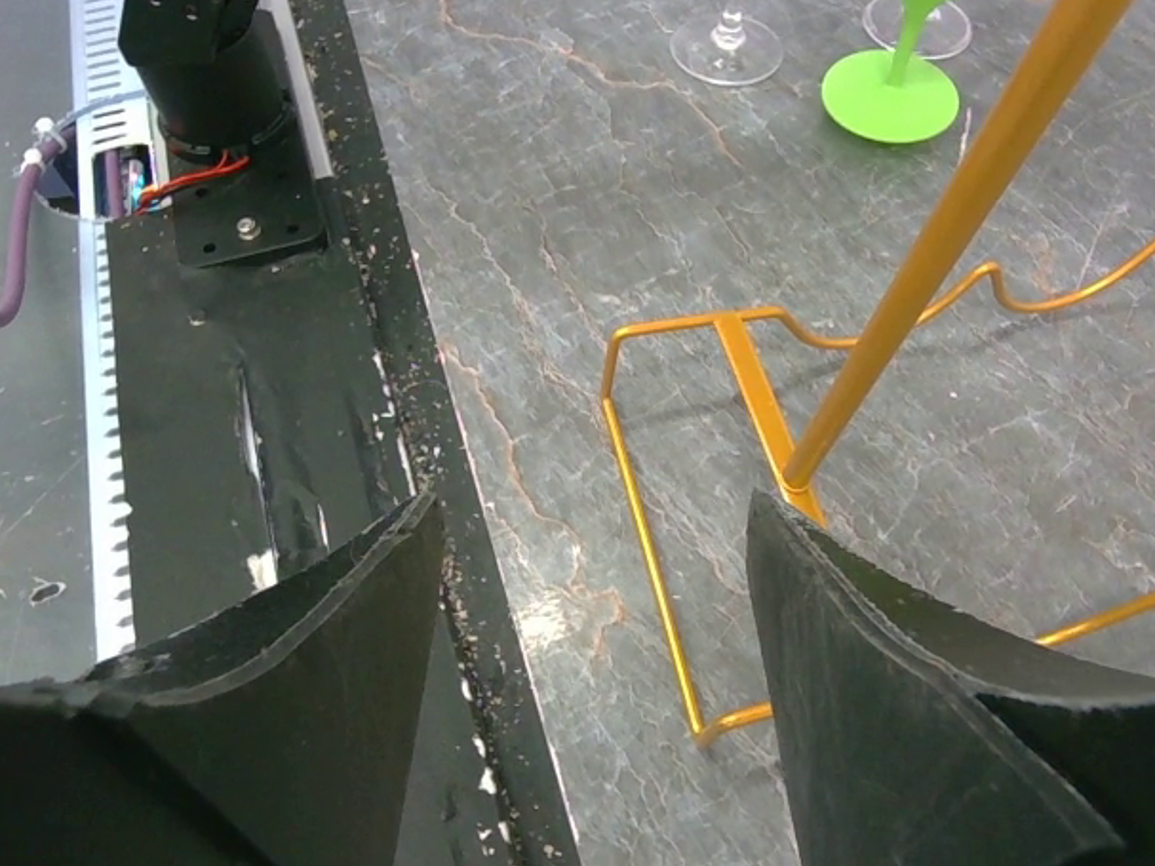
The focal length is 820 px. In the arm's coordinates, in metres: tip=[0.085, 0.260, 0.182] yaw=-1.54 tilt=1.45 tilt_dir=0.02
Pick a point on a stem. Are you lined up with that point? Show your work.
Stem: pixel (731, 27)
Spot straight below the gripper: (588, 723)
Error right in the image: about 0.083 m
Error up in the image: about 0.386 m
Image right, in the arm's axes = (cos(yaw), sin(yaw)) = (cos(-1.54), sin(-1.54)) = (0.031, -1.000)
Image up, in the arm's axes = (-sin(yaw), cos(yaw)) = (1.000, 0.031)
Move = error right * image right + error up * image up = 0.083 * (0.031, -1.000) + 0.386 * (1.000, 0.031) = (0.389, -0.071) m
New position = tip + move = (0.085, 0.260) + (0.389, -0.071) = (0.474, 0.189) m
Distance to move = sqrt(0.389^2 + (-0.071)^2) = 0.395 m
Lined up (within 0.02 m)? 0.395 >= 0.02, so no
